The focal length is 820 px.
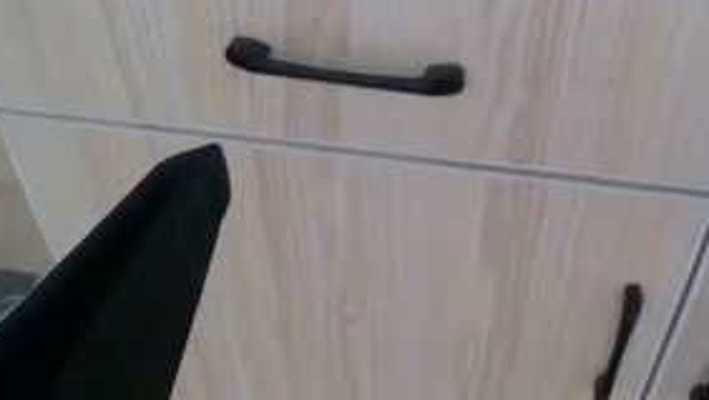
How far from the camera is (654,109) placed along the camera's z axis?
44.4 centimetres

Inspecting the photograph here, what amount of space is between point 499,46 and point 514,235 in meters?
0.14

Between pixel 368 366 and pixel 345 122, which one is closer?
pixel 345 122

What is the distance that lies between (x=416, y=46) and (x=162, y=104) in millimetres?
163

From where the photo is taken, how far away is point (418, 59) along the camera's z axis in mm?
457

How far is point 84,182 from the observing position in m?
0.58

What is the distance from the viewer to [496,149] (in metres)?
0.49

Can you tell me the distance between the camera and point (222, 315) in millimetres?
659

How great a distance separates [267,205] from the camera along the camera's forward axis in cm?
56.4

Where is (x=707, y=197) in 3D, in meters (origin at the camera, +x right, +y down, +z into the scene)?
(0.215, -0.001, 0.479)

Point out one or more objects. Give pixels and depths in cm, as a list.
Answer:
- cabinet doors [665,340]: 57.8 cm

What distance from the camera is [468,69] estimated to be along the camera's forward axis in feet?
1.49

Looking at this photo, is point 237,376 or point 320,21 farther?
point 237,376

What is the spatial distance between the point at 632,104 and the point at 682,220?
9.7cm

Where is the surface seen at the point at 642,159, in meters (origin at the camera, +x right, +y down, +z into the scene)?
(0.170, -0.023, 0.469)

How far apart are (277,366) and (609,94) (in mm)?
373

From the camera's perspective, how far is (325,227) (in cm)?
56.6
